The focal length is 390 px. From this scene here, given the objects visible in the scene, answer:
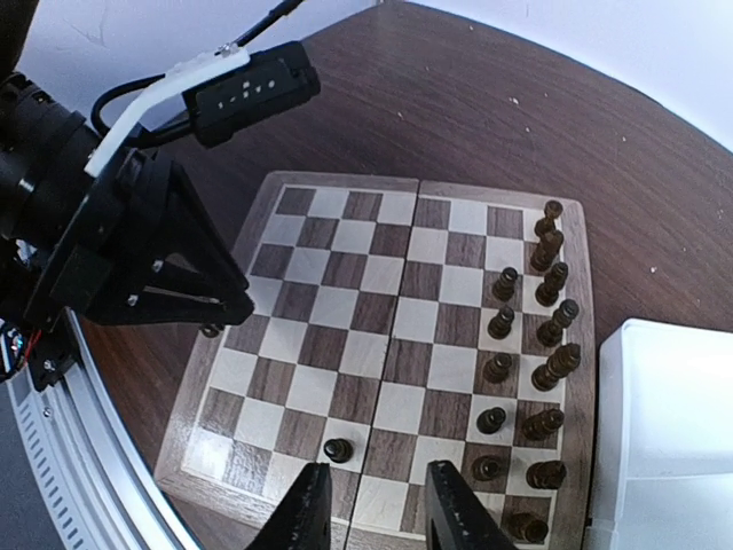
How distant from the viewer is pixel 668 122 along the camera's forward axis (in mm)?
385

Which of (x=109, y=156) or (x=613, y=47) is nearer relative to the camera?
(x=109, y=156)

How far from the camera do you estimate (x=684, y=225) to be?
304 mm

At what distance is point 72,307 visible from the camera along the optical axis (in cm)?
11.3

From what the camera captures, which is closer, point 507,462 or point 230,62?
point 230,62

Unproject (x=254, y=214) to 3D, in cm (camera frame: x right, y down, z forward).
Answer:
(-10.2, -5.0, 32.7)

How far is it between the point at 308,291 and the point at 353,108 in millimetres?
254

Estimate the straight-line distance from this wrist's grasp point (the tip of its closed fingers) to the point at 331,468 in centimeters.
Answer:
14.3

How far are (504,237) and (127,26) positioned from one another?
1.765 ft

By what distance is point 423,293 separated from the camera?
0.271 meters

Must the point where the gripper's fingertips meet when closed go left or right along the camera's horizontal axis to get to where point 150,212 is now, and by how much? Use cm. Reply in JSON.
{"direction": "left", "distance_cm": 8.0}

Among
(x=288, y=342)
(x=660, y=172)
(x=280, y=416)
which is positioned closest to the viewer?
(x=280, y=416)

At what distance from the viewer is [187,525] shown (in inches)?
8.69

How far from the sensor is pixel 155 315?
15.7 centimetres

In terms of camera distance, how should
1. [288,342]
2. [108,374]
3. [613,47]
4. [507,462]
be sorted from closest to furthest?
[507,462], [288,342], [108,374], [613,47]

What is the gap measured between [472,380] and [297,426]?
11.6 centimetres

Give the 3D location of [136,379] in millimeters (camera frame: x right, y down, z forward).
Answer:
(-202, 93, 284)

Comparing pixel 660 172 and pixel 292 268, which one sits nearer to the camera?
pixel 292 268

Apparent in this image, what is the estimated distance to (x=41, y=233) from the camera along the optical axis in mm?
112

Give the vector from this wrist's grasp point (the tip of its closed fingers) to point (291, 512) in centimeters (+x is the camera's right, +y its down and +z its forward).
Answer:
(-1.8, -0.6, -2.5)

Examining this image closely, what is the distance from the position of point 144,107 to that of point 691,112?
0.618 metres

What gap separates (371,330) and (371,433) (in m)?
0.070

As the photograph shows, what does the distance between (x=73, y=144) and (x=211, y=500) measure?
0.220m

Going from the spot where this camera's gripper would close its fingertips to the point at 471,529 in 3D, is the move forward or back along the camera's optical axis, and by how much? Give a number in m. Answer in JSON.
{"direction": "back", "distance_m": 0.032}

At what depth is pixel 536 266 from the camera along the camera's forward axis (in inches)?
10.60

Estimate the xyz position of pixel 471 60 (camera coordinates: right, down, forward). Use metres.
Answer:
(0.137, -0.291, 0.469)

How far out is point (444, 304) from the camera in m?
0.265
